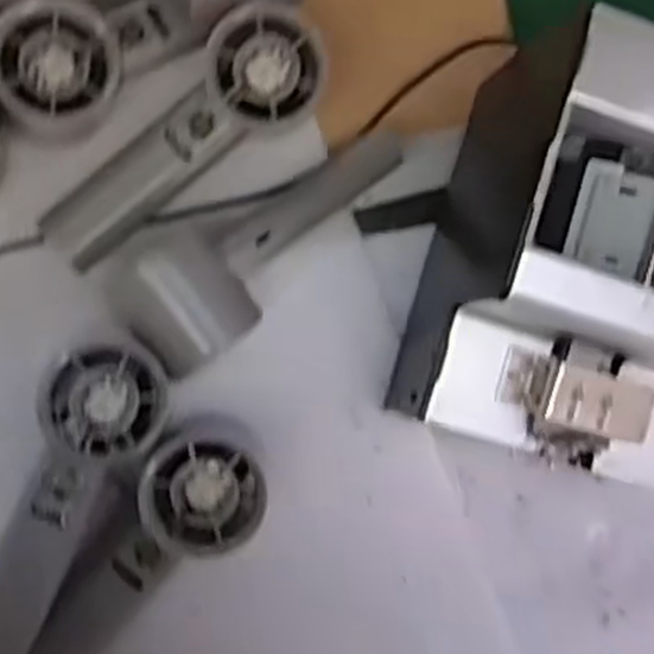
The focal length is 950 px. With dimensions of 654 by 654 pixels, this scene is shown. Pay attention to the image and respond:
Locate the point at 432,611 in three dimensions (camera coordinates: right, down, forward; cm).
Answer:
(5.4, 14.5, 48.6)

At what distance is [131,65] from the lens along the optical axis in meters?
0.454

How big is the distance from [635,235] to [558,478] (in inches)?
6.76

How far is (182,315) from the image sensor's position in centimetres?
43.3

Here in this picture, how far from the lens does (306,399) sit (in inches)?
19.45

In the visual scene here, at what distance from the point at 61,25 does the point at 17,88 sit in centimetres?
3.5

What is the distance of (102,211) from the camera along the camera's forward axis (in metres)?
0.456

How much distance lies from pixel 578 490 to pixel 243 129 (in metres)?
0.263

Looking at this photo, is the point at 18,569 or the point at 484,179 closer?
the point at 18,569

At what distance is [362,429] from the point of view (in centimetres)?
49.3

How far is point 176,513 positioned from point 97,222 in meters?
0.142

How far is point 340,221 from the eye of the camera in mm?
495

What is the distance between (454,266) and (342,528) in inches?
5.83

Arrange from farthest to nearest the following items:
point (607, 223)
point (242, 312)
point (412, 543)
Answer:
point (412, 543)
point (242, 312)
point (607, 223)

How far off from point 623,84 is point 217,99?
183 mm

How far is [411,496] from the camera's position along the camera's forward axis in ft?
1.618

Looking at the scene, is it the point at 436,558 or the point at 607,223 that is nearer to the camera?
the point at 607,223

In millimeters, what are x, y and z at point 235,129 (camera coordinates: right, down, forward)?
(-44, -94, 452)

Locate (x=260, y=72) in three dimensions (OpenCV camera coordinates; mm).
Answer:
(-32, -120, 449)

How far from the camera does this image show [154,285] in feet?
1.431

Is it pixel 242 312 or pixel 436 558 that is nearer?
pixel 242 312

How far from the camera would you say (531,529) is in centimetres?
51.4

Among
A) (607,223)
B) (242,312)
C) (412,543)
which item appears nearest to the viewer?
(607,223)
